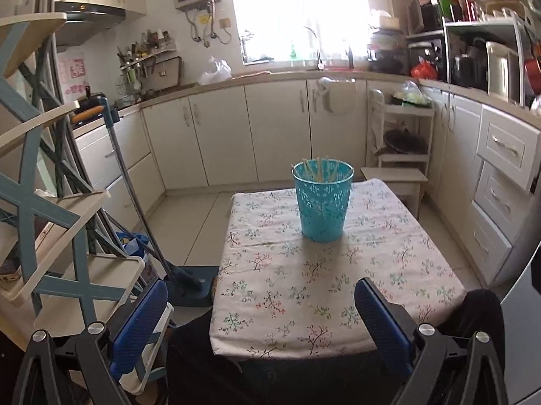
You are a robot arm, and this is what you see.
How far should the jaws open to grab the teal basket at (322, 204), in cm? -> 11.1cm
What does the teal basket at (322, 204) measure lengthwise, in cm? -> 19.4cm
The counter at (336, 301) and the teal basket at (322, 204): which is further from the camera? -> the teal basket
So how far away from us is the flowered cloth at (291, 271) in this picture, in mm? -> 464mm
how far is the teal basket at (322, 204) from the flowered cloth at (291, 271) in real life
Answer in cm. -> 14.9cm
